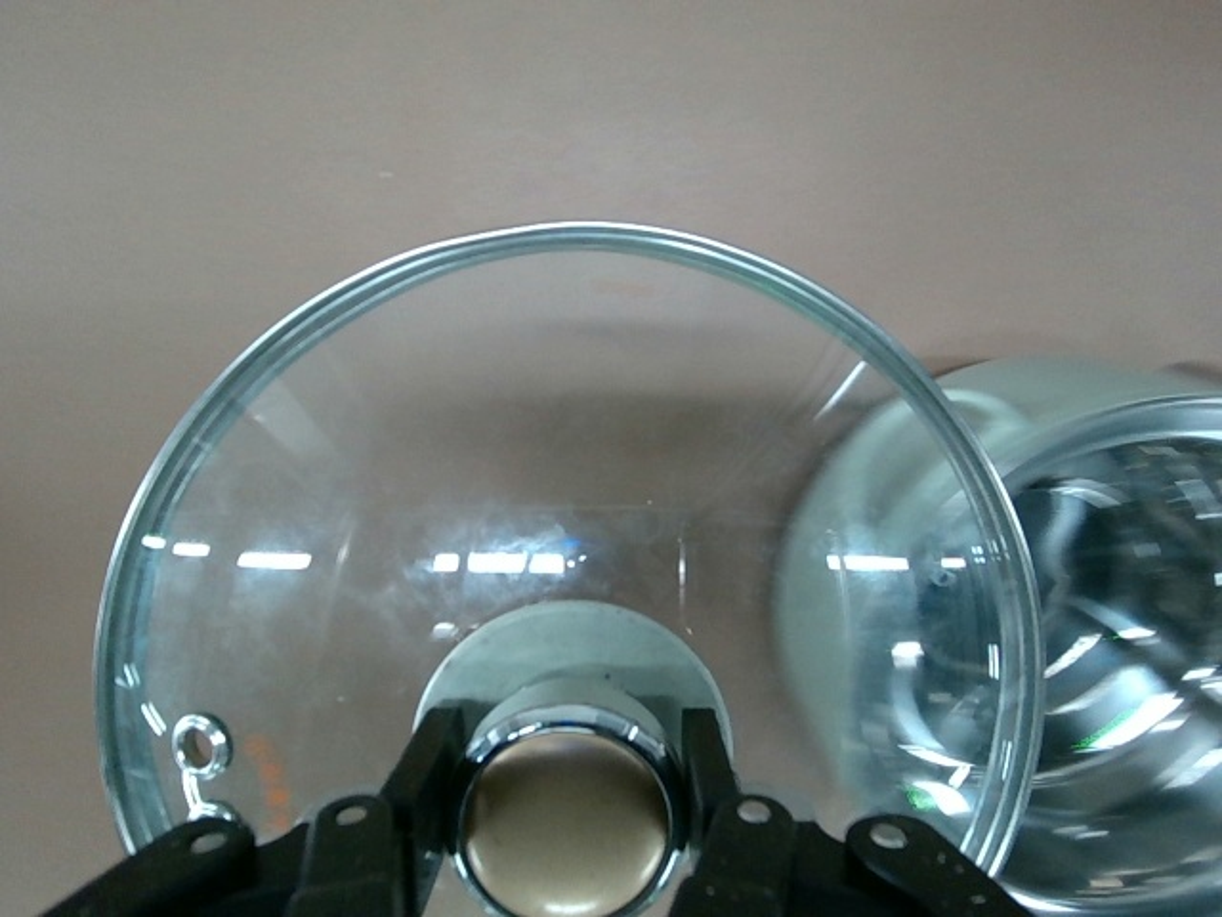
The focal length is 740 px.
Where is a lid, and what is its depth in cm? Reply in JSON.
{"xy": [510, 421], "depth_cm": 36.0}
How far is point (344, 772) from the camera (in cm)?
21.3
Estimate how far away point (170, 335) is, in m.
0.378
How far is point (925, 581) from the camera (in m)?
0.231
